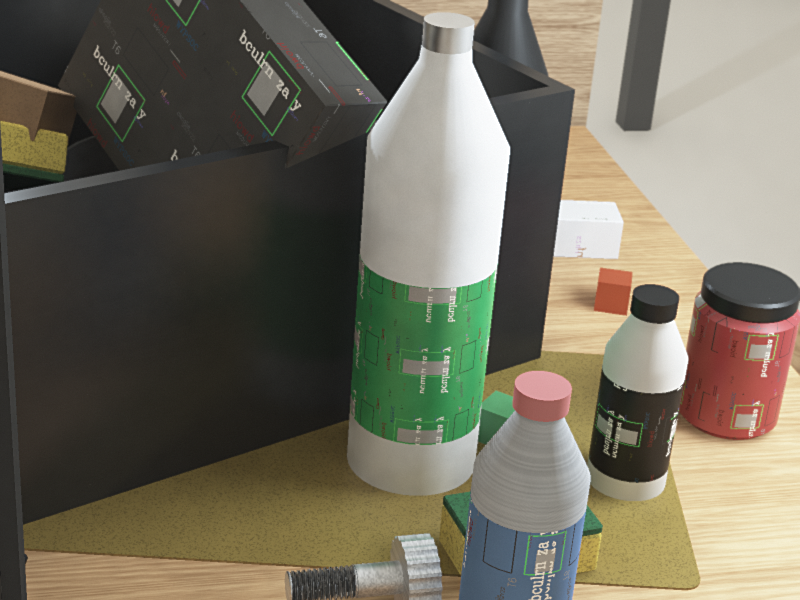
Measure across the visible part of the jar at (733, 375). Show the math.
True size ~ 12.6 cm
Edges: (721, 437), (756, 264)
Size in the image = sqrt((756 - 721)**2 + (437 - 264)**2) = 177 px
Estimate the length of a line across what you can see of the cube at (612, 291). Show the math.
True size ~ 3.6 cm
Edges: (610, 313), (616, 270)
Size in the image = sqrt((616 - 610)**2 + (313 - 270)**2) = 43 px
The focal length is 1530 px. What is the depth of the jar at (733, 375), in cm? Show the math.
Depth = focal length * true size / size in the image = 1530 * 12.6 / 177 = 108.9 cm
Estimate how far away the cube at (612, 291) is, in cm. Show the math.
Depth = focal length * true size / size in the image = 1530 * 3.6 / 43 = 128.1 cm
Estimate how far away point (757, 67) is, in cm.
376.5
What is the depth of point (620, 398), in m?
0.99
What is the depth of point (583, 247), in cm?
134.7
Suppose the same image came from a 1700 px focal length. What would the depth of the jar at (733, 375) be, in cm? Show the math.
Depth = focal length * true size / size in the image = 1700 * 12.6 / 177 = 121.0 cm
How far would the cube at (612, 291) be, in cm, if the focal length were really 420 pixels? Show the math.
Depth = focal length * true size / size in the image = 420 * 3.6 / 43 = 35.2 cm
